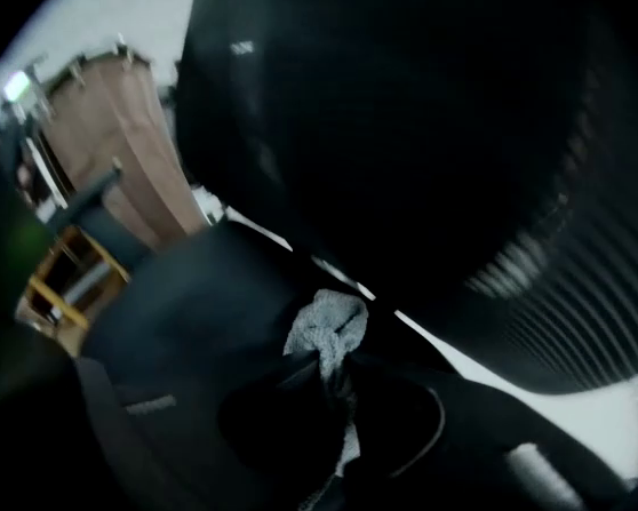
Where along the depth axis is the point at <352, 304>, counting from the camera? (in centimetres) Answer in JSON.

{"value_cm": 11.4}

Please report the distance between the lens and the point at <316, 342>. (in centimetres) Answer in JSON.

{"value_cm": 9.8}

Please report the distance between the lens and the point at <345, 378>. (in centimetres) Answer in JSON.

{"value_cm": 9.2}

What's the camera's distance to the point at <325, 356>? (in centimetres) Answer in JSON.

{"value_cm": 9.3}

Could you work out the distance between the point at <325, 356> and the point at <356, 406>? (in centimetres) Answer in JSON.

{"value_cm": 4.2}

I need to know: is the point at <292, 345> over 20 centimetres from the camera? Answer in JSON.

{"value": false}

